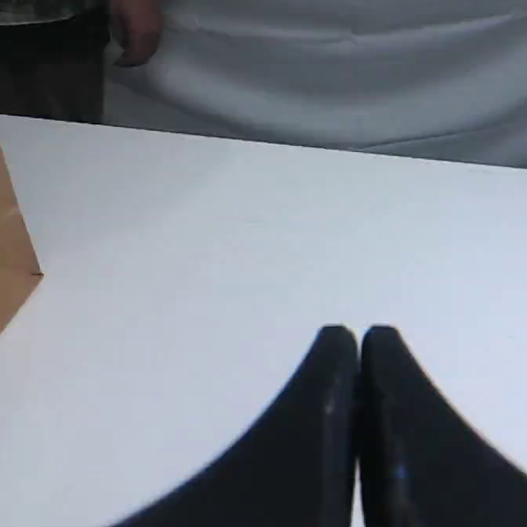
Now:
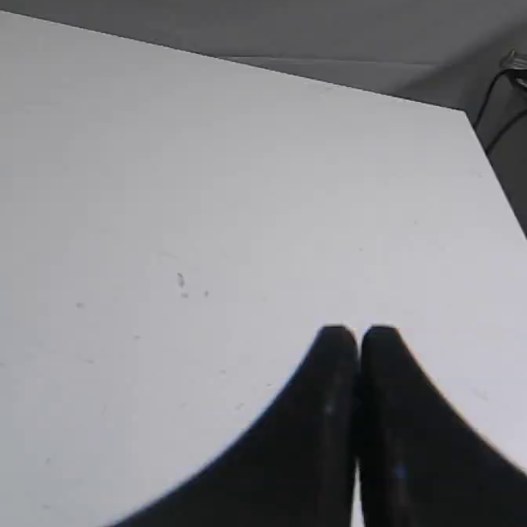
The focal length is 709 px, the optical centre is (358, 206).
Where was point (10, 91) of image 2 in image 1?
[229, 211]
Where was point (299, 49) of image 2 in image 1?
[475, 106]
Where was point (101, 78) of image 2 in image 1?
[295, 189]
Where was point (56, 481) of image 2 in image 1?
out of view
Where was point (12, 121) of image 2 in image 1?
[231, 238]
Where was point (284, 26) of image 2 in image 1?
[458, 87]
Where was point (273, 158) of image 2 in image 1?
[433, 249]
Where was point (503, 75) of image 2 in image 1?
out of view
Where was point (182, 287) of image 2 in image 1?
hidden
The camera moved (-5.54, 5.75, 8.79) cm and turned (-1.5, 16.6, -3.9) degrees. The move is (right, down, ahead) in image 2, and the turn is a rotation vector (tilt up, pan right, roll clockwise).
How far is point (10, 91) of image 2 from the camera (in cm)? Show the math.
Same point in image 1: (229, 211)
Lens distortion: small
Corrected for the turn = (229, 211) rotated by (1.5, -16.6, 3.9) degrees = (-1, 175)
Parallax in y = 175 − 91 = 84 px
Pixels from centre = 175 − 206 = -31 px
Depth = (focal length × move down − pixels from centre × move ahead) / parallax = (709 × 5.75 − (-31) × 8.79) / 84 = (4076.75 − (-272.49)) / 84 = 4349.24 / 84 = 51.8 cm
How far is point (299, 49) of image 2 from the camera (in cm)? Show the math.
Same point in image 1: (475, 106)
Lens distortion: small
Corrected for the turn = (475, 106) rotated by (1.5, -16.6, 3.9) degrees = (275, 89)
Parallax in y = 89 − 49 = 40 px
Pixels from centre = 89 − 206 = -117 px
Depth = (focal length × move down − pixels from centre × move ahead) / parallax = (709 × 5.75 − (-117) × 8.79) / 40 = (4076.75 − (-1028.43)) / 40 = 5105.18 / 40 = 127.6 cm
